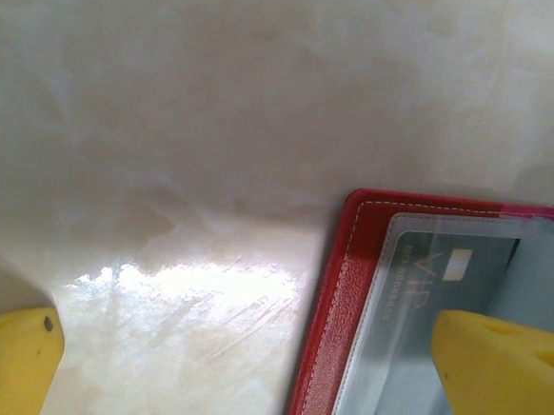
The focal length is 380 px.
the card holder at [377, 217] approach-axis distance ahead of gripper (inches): 0.9
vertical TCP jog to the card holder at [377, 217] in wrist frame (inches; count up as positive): +0.7
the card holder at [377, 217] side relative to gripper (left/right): right
